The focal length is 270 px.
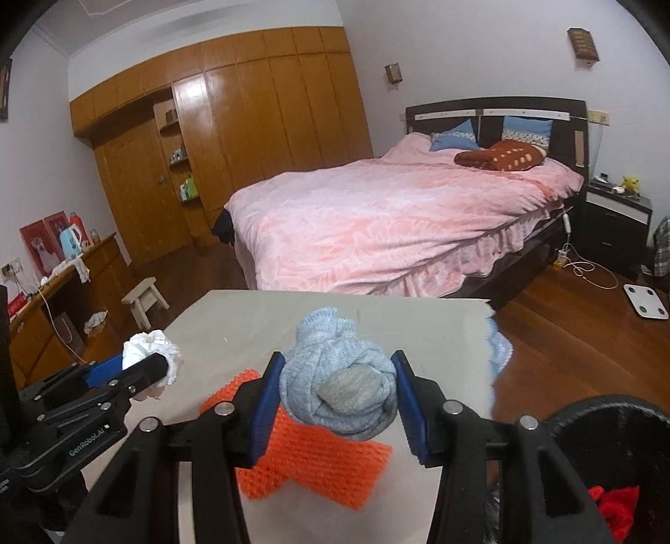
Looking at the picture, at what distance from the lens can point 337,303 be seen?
43.5 centimetres

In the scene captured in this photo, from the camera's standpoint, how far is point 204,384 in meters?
0.325

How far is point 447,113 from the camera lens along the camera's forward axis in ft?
6.789

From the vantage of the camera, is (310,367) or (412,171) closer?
(310,367)

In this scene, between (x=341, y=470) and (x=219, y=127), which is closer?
(x=341, y=470)

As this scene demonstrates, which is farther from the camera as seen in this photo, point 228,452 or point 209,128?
point 209,128

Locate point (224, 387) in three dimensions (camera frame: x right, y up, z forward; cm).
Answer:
(-13.9, -14.3, 29.0)

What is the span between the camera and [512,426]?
6.0 cm

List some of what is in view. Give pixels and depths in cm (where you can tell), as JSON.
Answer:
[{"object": "black bin", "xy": [620, 426]}, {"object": "orange mesh", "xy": [319, 461]}, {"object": "balled sock", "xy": [338, 383], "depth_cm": 9.7}]

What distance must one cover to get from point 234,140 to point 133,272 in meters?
2.168

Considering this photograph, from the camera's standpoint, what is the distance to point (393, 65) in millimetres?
2297

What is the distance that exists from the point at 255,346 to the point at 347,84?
12.259 ft

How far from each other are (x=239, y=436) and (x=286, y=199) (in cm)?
114.8

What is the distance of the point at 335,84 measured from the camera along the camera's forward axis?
9.553 ft

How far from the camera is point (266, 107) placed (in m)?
2.667

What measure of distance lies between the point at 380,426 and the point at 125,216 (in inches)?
154.44

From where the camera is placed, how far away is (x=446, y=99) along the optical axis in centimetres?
204.0

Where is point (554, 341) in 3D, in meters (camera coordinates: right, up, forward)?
(0.869, -0.258, 0.761)
